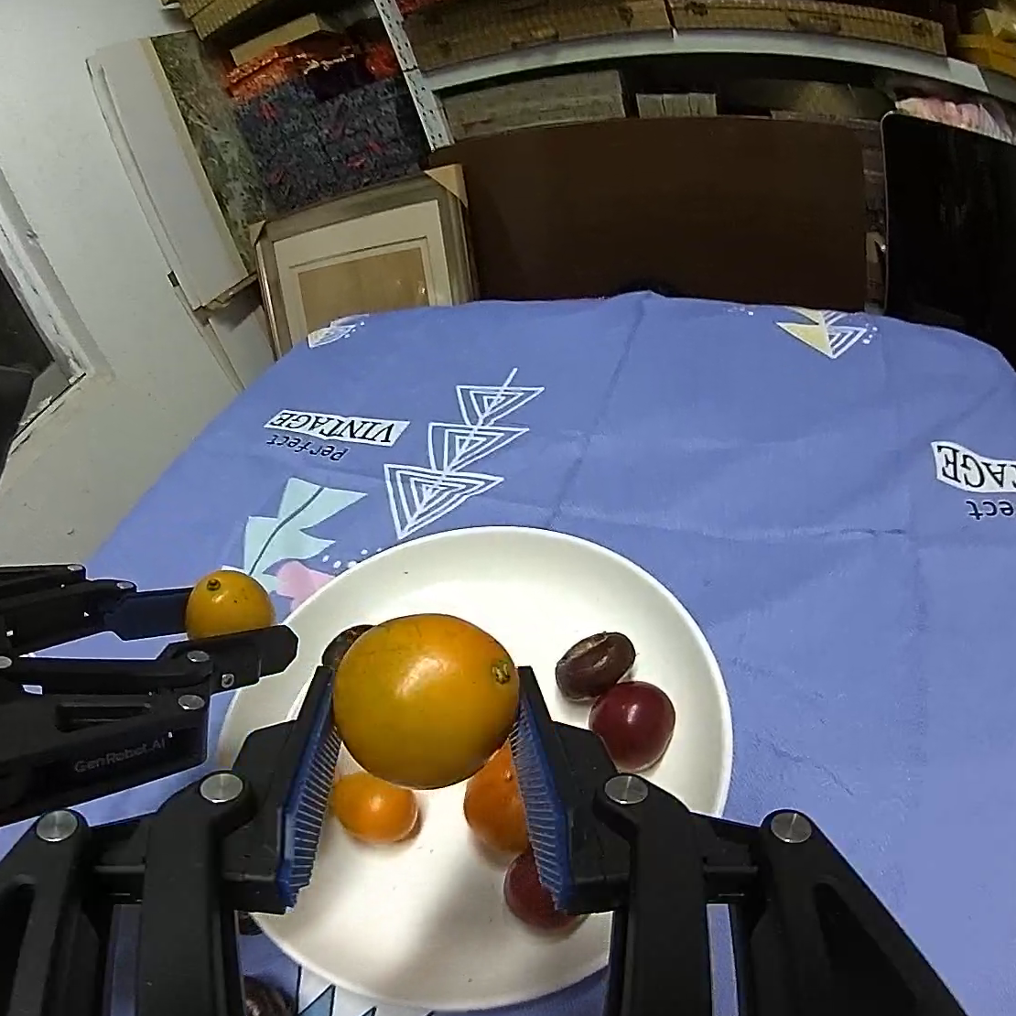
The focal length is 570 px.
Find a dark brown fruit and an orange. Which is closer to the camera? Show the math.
Dark brown fruit: at (603, 658), depth ≈ 24.6 cm
Orange: at (425, 695), depth ≈ 10.1 cm
Depths: 10.1 < 24.6
Closer: orange
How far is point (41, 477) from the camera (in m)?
1.111
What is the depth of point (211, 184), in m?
1.242
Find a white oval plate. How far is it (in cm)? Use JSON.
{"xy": [410, 923], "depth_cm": 21.4}
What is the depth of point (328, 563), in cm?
40.5
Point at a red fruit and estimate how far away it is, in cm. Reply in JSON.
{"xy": [633, 716], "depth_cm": 21.9}
